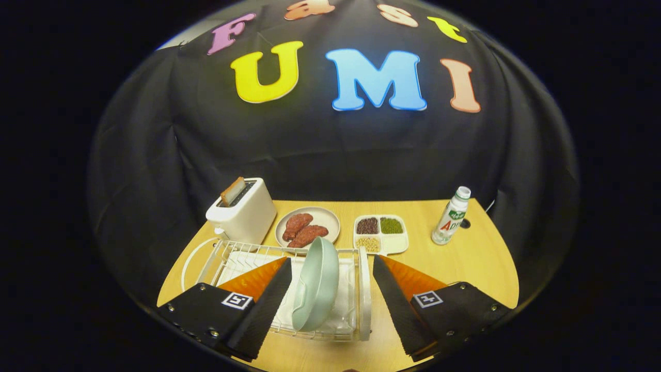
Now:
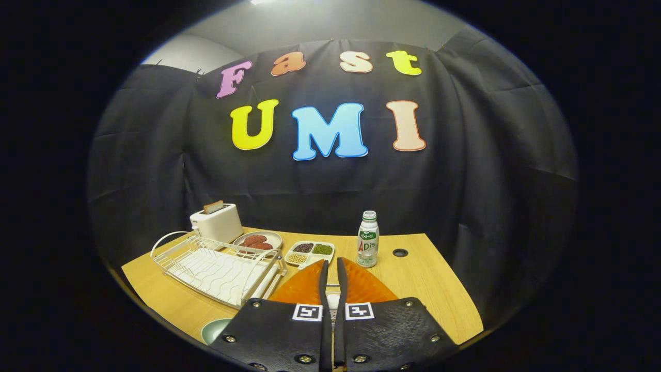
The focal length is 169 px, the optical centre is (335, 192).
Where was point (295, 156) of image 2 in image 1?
[335, 105]
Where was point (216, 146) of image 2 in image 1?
[215, 107]
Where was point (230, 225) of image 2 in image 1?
[261, 209]
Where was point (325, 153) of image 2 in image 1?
[377, 102]
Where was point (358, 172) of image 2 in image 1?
[413, 128]
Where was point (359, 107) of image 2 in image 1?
[415, 58]
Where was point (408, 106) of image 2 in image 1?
[462, 68]
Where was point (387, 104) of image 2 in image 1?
[442, 61]
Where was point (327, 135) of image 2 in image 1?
[379, 82]
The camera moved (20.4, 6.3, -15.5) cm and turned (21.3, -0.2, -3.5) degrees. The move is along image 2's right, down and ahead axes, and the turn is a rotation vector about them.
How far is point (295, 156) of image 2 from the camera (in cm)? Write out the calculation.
Match in image 1: (335, 105)
Lens distortion: too large to triangulate
Depth ≈ 76.1 cm
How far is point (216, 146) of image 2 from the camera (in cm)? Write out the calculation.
Match in image 1: (215, 107)
Lens distortion: too large to triangulate
Depth ≈ 77.3 cm
